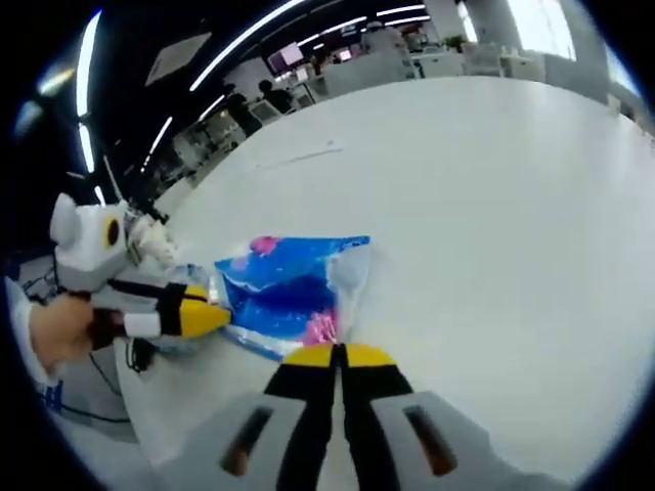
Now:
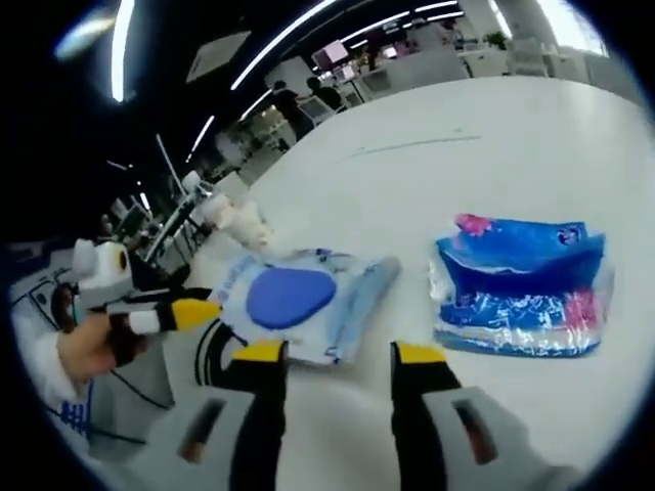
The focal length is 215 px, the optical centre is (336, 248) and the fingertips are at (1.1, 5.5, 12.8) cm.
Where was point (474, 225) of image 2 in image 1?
[265, 246]
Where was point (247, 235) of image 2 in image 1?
[157, 251]
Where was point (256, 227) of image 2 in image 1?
[162, 245]
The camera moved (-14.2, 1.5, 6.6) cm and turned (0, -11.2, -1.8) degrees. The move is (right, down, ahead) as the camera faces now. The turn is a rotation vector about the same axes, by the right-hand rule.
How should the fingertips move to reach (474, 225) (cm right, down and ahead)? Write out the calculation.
Same point in image 1: (265, 246)
Lens distortion: too large to triangulate
Depth: about 15.1 cm
Right of the camera: about 11.4 cm
Down from the camera: about -1.9 cm
Offset = (right, down, depth) - fingertips = (11.4, -1.9, 15.1) - (1.1, 5.5, 12.8) = (10.3, -7.4, 2.3) cm
Between the fingers? no
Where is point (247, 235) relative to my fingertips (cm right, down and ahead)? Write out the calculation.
Same point in image 1: (157, 251)
Lens distortion: too large to triangulate
Depth: about 28.8 cm
Right of the camera: about -12.8 cm
Down from the camera: about -1.9 cm
Offset = (right, down, depth) - fingertips = (-12.8, -1.9, 28.8) - (1.1, 5.5, 12.8) = (-13.9, -7.4, 16.0) cm
Between the fingers? no
